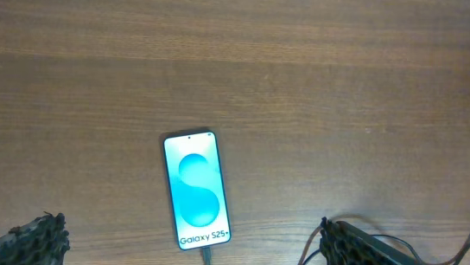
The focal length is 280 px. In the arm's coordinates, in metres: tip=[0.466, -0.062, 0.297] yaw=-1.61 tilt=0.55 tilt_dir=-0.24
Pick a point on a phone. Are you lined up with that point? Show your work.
Phone: at (191, 150)
Where the gripper would land: (172, 174)
Error right in the picture ≈ 0.026 m
Error up in the picture ≈ 0.034 m
Picture right, in the arm's axes = (cos(yaw), sin(yaw)) = (cos(-1.61), sin(-1.61)) = (-0.039, -0.999)
Picture up, in the arm's axes = (-sin(yaw), cos(yaw)) = (0.999, -0.039)
Move = error right × picture right + error up × picture up = 0.026 × (-0.039, -0.999) + 0.034 × (0.999, -0.039) = (0.033, -0.027) m
New position = tip + move = (0.466, -0.062) + (0.033, -0.027) = (0.499, -0.089) m
Distance to move = √(0.033² + (-0.027)²) = 0.043 m
Lined up (within 0.02 m)? 0.043 ≥ 0.02, so no
